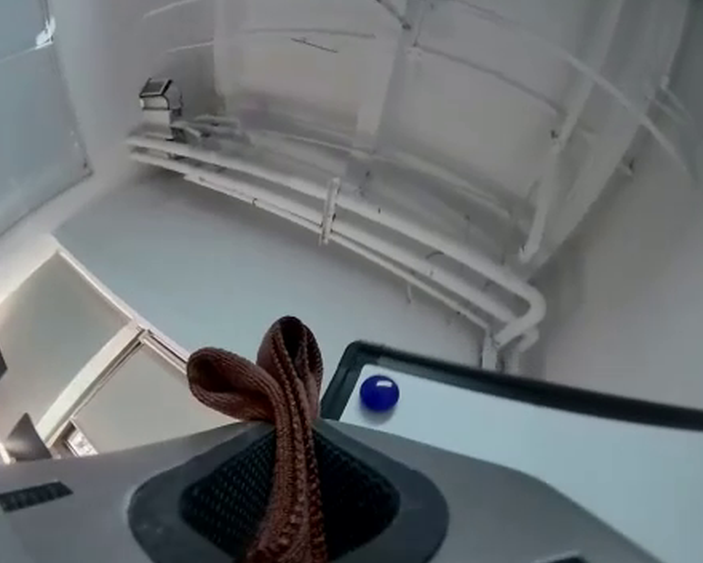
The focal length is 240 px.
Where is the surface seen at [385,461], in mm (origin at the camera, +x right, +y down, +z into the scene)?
(15, 62, 73)

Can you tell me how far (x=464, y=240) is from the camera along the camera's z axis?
2105 mm

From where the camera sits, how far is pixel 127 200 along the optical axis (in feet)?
4.982

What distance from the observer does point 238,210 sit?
69.67 inches

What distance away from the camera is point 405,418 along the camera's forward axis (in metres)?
0.164

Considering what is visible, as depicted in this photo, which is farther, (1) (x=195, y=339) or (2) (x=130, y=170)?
(2) (x=130, y=170)

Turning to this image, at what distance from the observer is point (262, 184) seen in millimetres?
1515

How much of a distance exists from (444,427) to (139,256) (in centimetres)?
182.2

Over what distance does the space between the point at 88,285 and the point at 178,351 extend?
1024mm

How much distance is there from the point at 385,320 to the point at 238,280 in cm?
92.2

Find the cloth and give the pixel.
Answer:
(286, 503)

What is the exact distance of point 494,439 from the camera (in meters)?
0.143

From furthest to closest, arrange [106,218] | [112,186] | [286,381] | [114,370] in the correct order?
[112,186], [106,218], [114,370], [286,381]

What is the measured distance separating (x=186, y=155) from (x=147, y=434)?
1862 millimetres

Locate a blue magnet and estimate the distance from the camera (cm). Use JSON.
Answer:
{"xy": [379, 394], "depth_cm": 17.4}

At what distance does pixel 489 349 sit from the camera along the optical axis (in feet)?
4.782

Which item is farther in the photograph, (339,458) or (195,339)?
(195,339)

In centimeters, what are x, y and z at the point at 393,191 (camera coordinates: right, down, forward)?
(38.8, -79.0, 211.7)

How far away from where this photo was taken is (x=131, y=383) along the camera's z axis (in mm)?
870
